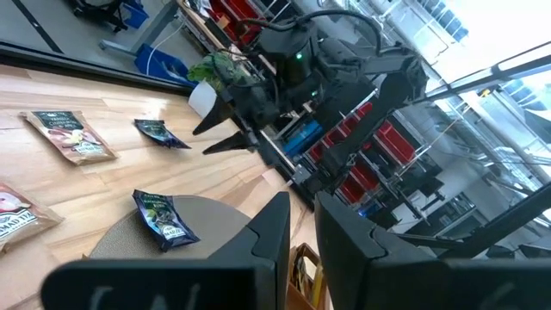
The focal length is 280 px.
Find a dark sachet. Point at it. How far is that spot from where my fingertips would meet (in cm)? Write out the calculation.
Where the fingertips would meet: at (303, 206), depth ~ 11.0 cm
Dark sachet: at (151, 127), depth ~ 42.9 cm
Forward = object depth - fingertip depth = 42.9 - 11.0 = 31.9 cm
Right of the fingertips ~ -20.5 cm
Down from the fingertips ~ -6.5 cm
Total distance = sqrt(forward**2 + right**2 + down**2) = sqrt(31.9**2 + (-20.5)**2 + (-6.5)**2) = 38.5 cm
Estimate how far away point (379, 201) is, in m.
4.056
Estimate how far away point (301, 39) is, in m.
0.360
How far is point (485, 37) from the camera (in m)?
3.109
